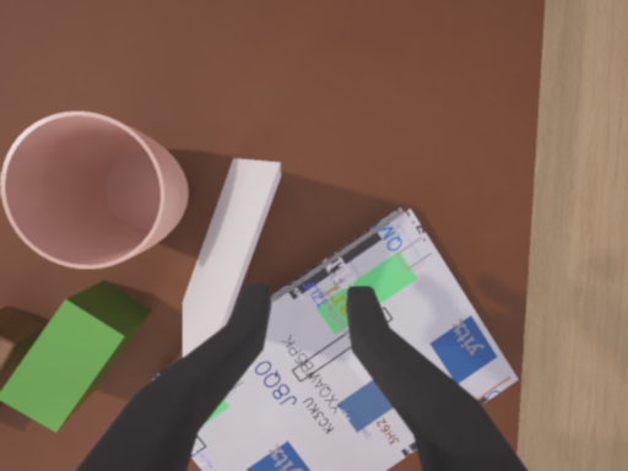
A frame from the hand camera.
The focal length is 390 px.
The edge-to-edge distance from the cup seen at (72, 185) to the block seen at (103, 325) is 3.7 cm.
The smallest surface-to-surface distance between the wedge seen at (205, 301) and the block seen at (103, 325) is 2.4 cm.
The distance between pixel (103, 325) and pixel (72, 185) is 9.3 cm.
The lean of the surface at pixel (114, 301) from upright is 0 deg.
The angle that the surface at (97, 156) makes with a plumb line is 10 deg.
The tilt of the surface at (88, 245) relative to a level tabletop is 87 deg.
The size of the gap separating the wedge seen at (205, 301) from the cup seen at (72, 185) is 2.1 cm.
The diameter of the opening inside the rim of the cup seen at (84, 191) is 7.6 cm.
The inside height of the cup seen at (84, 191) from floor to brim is 9.2 cm.
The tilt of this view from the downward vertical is 8 deg.
